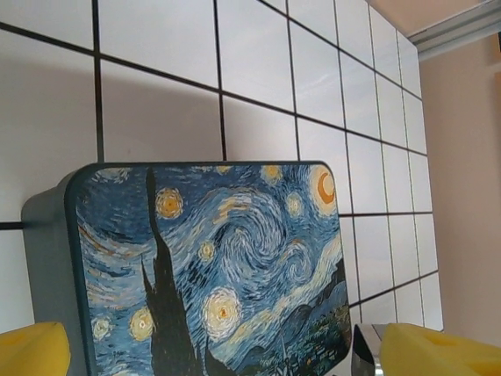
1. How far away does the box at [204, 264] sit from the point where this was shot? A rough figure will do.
Close to 6 inches.
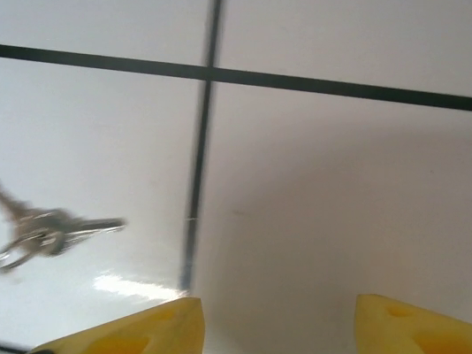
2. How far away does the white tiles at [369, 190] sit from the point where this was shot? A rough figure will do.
Close to 4 inches.
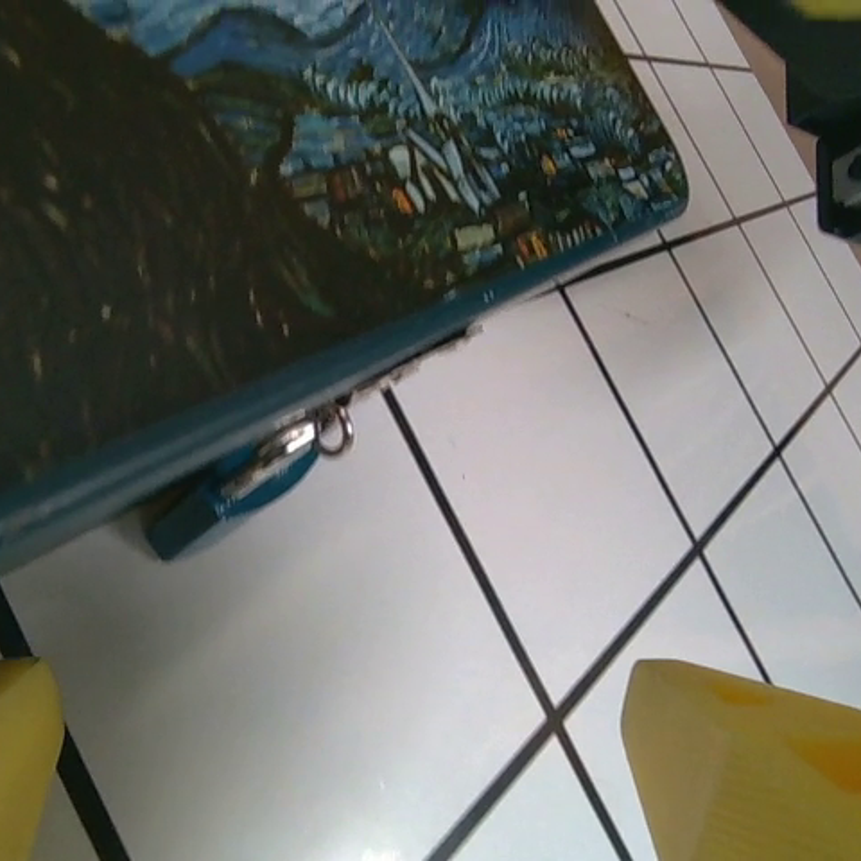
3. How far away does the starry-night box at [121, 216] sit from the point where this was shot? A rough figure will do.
Close to 2 inches.
